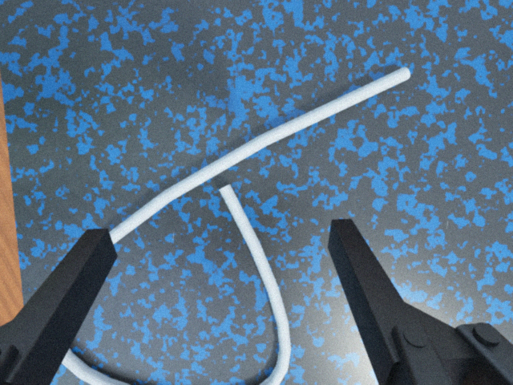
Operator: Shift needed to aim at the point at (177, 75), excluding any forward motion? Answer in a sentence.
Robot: Translate 0.028 m to the left and 0.038 m up.
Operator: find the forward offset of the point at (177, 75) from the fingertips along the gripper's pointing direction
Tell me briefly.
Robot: Approx. 0.095 m.
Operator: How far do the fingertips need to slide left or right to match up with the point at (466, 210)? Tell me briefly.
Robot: Something like 0.136 m to the right.
